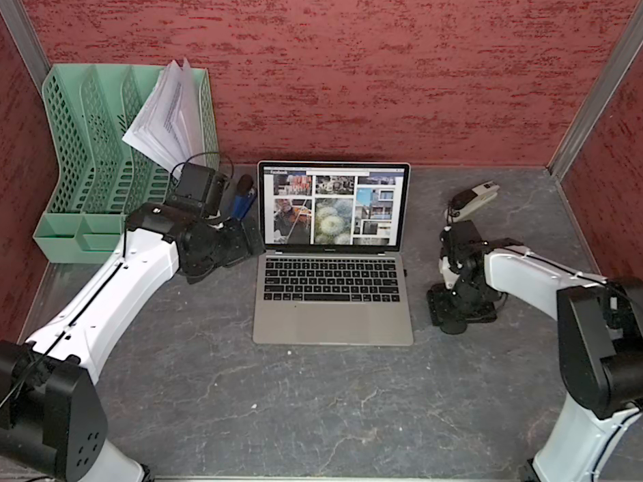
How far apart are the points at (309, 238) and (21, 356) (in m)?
0.667
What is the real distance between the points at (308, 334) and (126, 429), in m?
0.355
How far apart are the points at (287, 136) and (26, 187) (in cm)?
57.5
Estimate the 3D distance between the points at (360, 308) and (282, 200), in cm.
26.7
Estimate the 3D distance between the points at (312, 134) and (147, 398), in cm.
67.8
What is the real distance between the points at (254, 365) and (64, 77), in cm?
72.1
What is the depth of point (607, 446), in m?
0.572
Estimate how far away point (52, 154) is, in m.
1.066
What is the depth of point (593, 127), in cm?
113.2
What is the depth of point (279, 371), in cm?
90.5
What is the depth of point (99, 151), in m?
1.103
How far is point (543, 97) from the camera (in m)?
1.109
